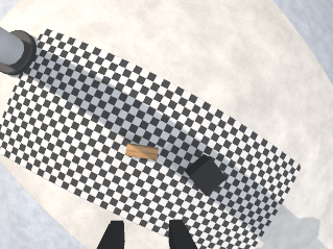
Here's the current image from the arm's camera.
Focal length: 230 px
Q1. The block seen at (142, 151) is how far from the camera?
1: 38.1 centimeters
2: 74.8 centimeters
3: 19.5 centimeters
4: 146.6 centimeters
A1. 1: 38.1 centimeters

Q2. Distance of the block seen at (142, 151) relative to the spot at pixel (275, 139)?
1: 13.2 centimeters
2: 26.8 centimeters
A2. 2: 26.8 centimeters

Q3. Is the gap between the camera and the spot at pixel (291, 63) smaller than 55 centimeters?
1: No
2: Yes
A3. 2: Yes

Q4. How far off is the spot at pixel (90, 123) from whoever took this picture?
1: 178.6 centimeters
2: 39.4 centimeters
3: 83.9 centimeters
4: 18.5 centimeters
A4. 2: 39.4 centimeters

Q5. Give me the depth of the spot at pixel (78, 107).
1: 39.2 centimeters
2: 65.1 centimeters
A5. 1: 39.2 centimeters

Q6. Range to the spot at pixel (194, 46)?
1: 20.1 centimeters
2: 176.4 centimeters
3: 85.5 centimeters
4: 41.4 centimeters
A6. 4: 41.4 centimeters

